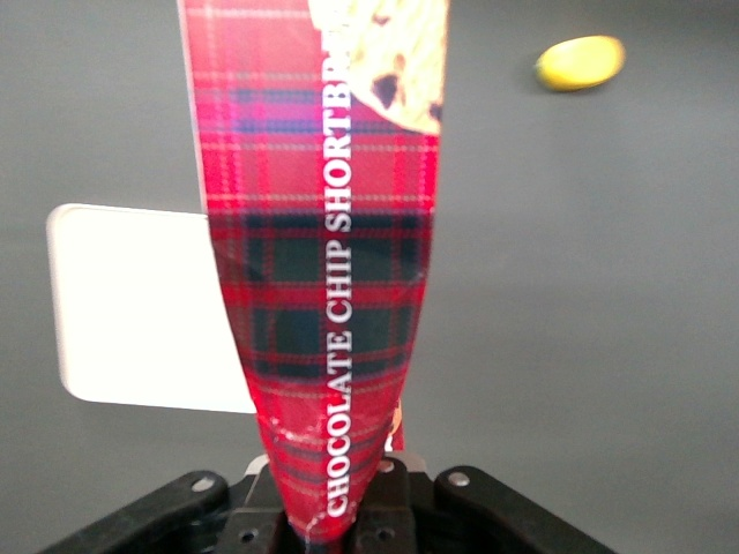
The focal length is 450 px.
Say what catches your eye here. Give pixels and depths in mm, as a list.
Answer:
- box (335,289): 70 mm
- cream-white tray (127,312): 526 mm

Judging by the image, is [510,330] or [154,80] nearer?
[154,80]

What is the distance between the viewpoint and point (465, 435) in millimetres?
587

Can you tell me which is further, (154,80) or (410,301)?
(154,80)

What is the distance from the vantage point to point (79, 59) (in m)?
0.470

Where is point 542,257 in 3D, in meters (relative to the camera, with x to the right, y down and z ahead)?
(0.204, -0.030, 0.538)

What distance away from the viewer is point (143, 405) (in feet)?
1.822

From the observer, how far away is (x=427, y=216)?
6.9cm

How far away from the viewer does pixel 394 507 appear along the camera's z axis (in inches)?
3.66

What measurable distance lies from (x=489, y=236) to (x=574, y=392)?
239 mm

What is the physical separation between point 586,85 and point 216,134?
0.539m

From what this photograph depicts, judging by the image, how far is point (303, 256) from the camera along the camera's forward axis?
6.8 cm

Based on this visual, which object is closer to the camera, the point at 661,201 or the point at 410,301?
the point at 410,301

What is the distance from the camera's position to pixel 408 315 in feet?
0.243

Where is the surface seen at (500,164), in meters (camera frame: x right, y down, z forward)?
(0.147, -0.137, 0.515)

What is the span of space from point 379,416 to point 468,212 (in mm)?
471

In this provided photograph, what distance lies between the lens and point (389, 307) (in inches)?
2.82

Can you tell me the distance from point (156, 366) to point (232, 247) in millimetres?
545
